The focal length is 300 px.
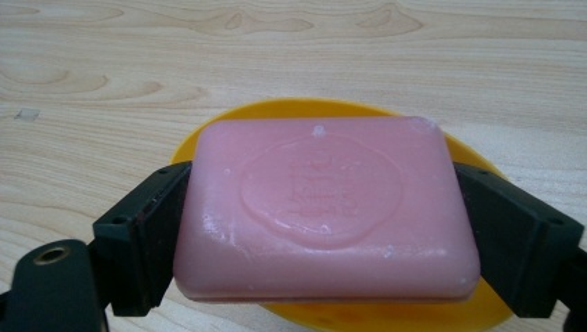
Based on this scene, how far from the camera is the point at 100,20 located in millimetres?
248

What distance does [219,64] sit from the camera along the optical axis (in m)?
0.204

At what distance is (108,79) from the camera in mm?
224

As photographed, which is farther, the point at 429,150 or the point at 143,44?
the point at 143,44

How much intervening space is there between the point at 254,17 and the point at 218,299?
0.635ft

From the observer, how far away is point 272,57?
0.196 metres

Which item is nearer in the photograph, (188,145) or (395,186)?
(395,186)

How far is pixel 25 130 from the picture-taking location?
0.227 m

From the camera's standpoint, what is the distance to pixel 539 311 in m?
0.067

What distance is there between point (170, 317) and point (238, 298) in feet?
0.356

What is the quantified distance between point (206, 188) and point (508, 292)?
0.078m

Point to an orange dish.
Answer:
[470, 155]

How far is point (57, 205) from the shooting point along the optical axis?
198 mm

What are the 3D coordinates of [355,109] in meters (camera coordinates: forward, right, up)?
(0.103, 0.021, 0.019)

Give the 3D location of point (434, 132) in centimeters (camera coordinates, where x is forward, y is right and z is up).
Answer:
(8.5, 4.0, 1.0)

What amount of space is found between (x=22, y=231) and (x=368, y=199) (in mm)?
236

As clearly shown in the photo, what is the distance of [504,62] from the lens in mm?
160
